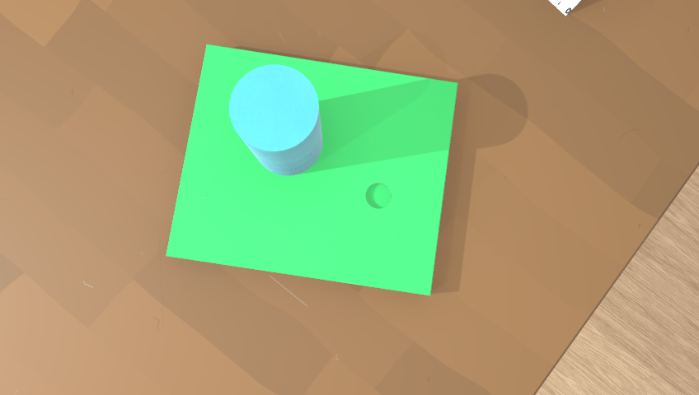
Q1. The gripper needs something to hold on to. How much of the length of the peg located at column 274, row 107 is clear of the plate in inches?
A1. Roughly 2.5 inches

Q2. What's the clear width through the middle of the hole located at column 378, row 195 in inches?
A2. Roughly 0.6 inches

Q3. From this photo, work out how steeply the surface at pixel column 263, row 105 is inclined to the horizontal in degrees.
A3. Roughly 0 degrees

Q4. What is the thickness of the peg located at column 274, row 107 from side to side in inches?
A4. Roughly 1.5 inches

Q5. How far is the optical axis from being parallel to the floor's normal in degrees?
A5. Roughly 7 degrees

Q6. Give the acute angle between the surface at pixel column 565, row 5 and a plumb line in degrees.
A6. Roughly 42 degrees

